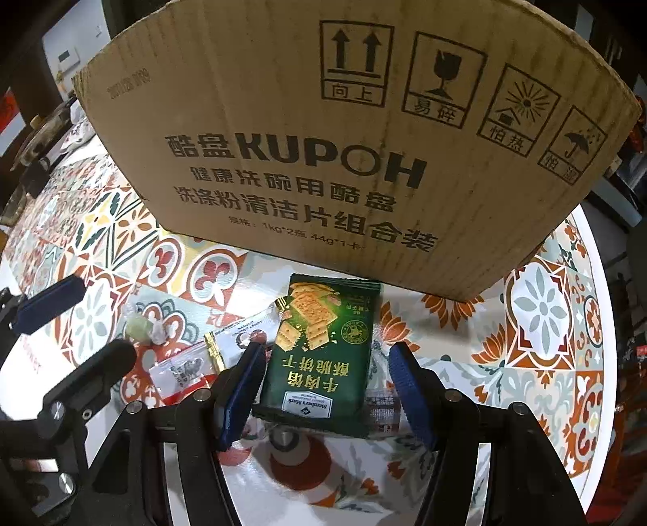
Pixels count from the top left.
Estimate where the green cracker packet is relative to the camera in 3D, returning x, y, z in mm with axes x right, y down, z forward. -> (-4, 40, 107)
